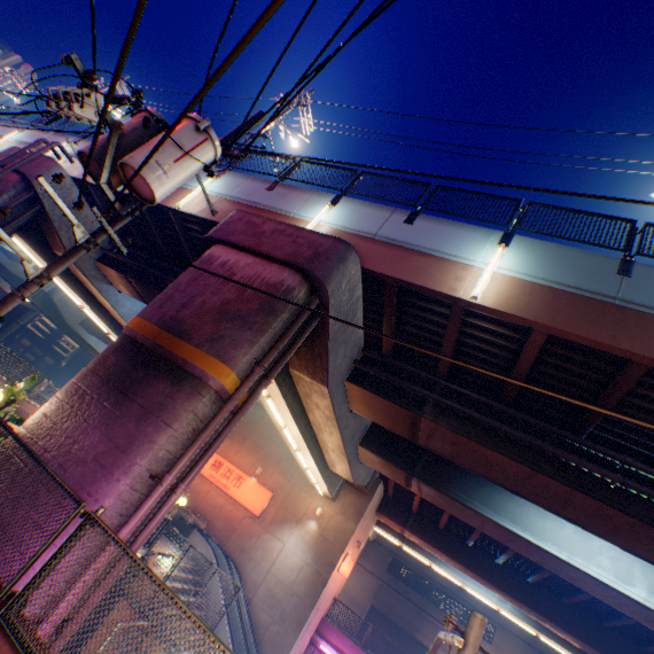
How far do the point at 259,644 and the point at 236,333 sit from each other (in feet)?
61.2

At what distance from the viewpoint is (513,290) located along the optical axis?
8366 mm

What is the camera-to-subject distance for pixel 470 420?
1014 centimetres

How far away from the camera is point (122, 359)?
7.77 metres

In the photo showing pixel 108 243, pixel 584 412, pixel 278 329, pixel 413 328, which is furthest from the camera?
pixel 108 243

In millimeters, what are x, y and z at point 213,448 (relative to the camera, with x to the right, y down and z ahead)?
(-2293, 2450, 7273)

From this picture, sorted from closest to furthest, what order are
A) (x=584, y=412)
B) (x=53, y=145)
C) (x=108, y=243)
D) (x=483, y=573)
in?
(x=584, y=412) → (x=53, y=145) → (x=108, y=243) → (x=483, y=573)

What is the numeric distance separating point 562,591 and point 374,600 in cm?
2443

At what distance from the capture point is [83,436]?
6709 mm

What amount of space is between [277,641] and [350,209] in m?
20.5

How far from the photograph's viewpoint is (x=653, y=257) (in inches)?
322

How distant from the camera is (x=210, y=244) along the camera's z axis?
1006cm

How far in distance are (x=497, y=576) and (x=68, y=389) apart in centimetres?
2428

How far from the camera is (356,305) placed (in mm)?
10090

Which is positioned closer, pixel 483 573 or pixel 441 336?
pixel 441 336

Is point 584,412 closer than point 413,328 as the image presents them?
Yes

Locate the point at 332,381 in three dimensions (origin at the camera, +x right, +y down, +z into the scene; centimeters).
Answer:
(13, 158, 1055)

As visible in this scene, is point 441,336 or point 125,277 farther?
point 125,277

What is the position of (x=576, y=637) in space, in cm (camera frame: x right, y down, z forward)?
(1304, 1628, 1902)

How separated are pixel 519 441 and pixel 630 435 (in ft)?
7.62

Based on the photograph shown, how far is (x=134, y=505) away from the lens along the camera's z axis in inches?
252

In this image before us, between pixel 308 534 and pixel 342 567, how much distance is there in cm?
288

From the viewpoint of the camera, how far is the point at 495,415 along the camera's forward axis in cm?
1013
